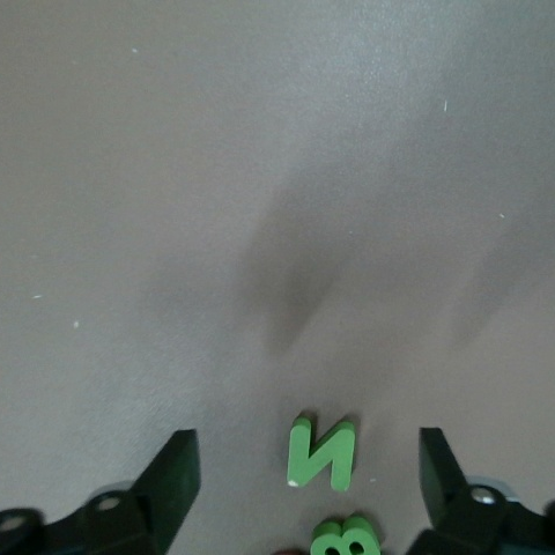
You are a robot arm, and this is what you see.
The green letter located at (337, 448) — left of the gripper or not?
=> no
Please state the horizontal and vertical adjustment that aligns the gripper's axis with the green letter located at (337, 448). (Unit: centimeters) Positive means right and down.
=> 1.1, 2.4
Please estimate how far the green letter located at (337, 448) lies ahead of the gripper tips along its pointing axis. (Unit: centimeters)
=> 4.3
